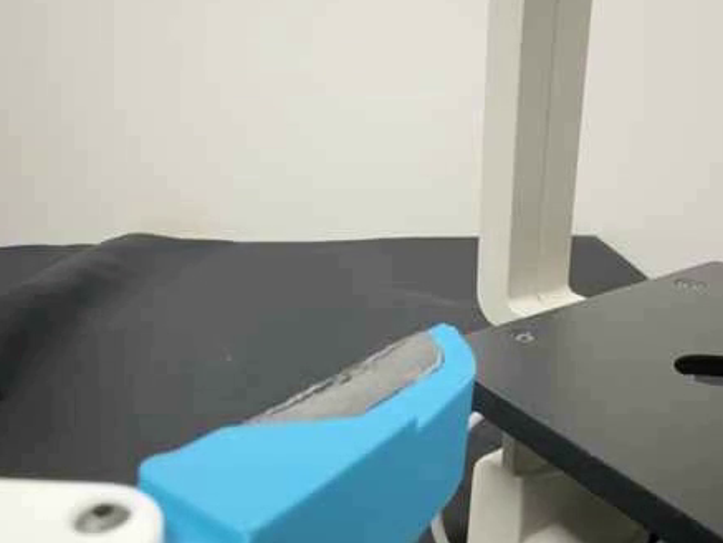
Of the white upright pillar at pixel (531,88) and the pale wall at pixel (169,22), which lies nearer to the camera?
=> the white upright pillar
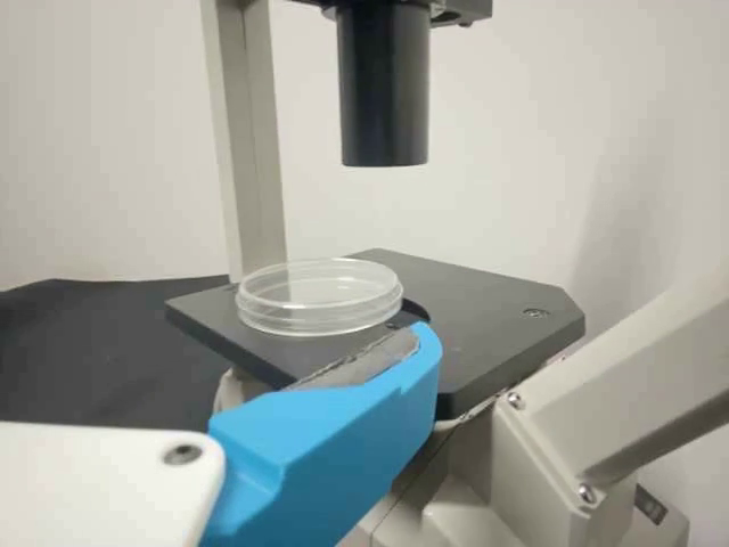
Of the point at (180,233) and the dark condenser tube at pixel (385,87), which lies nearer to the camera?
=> the dark condenser tube at pixel (385,87)
